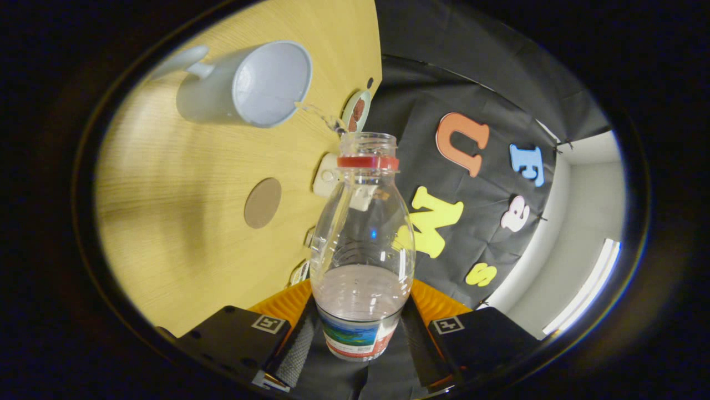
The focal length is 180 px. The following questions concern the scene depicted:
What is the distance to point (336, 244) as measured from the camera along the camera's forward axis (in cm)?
8.7

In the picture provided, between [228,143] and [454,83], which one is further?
[454,83]

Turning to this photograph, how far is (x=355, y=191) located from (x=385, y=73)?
0.920 m

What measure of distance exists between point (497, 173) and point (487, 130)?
0.260 m

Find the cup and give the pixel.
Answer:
(249, 83)

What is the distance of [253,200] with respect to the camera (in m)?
0.251

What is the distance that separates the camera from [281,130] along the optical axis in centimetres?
24.9

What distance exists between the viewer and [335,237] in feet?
0.289

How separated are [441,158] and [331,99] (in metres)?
0.570

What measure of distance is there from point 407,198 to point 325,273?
0.728 metres

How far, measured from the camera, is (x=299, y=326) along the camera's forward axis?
0.237 ft

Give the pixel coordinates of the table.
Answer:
(182, 223)

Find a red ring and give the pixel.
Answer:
[368, 161]

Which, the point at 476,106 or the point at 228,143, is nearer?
the point at 228,143

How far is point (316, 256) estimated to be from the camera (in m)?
0.094

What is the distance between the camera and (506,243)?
0.847m

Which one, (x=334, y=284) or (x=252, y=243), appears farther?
(x=252, y=243)

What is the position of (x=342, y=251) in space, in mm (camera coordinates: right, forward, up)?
(-9, 86, -25)

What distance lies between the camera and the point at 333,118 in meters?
0.422

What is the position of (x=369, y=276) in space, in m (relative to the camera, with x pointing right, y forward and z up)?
(0.005, 0.085, -0.040)

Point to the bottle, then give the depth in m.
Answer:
(361, 250), 0.085 m

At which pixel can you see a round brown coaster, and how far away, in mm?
[263,203], 281 mm
